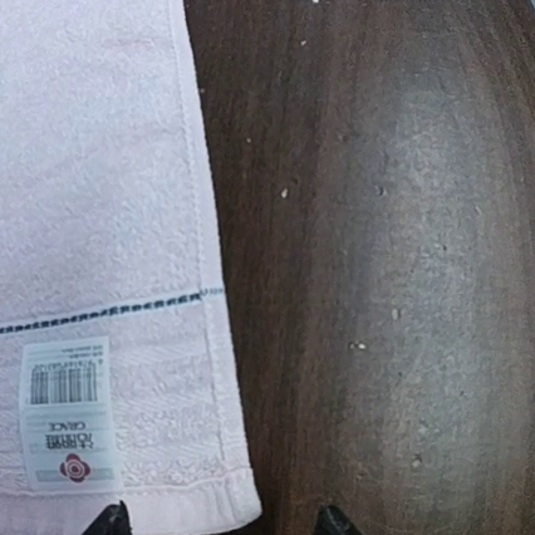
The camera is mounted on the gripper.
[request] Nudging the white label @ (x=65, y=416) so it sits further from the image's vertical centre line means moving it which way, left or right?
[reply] Left
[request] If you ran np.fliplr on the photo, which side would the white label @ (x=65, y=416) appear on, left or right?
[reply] Right
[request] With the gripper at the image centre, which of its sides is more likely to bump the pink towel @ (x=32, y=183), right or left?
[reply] Left
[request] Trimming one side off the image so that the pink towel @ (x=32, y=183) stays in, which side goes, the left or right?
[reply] Right
